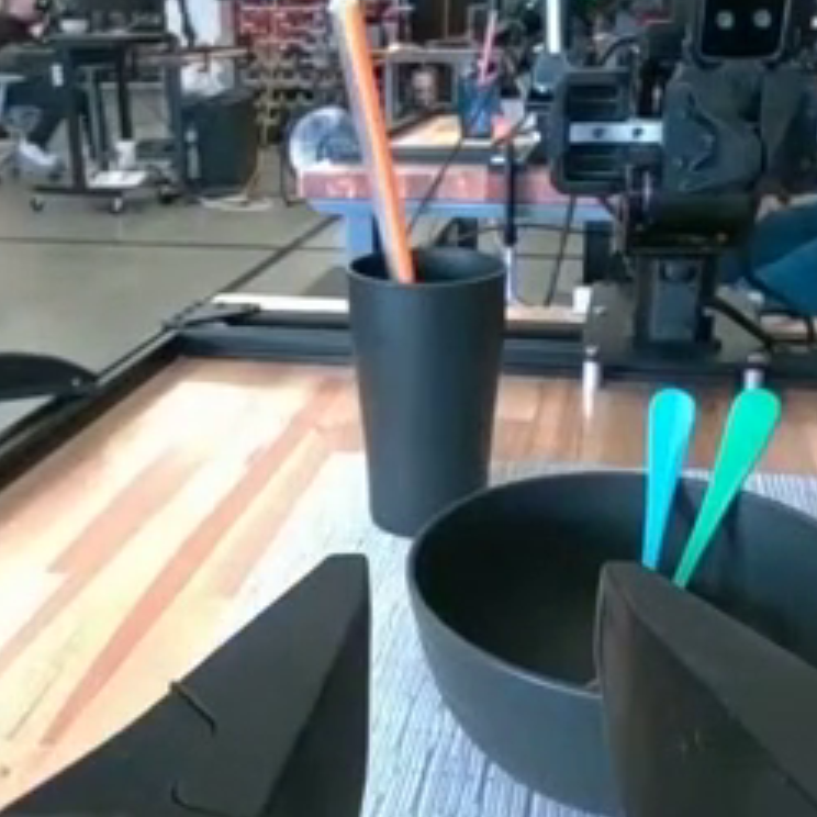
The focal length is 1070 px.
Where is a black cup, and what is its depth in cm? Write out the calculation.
Position in the image: (433, 321)
Endpoints: (360, 392), (495, 392)
Size in the image = 495 - 360 = 135 px
Physical size ≈ 6.5 cm
Distance from the camera = focal length * physical size / size in the image = 1070 * 6.5 / 135 = 51.5 cm
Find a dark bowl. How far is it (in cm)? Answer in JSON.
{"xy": [518, 541], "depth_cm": 41.0}
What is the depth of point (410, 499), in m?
0.53
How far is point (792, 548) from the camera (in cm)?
38.3
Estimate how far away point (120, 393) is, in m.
0.73
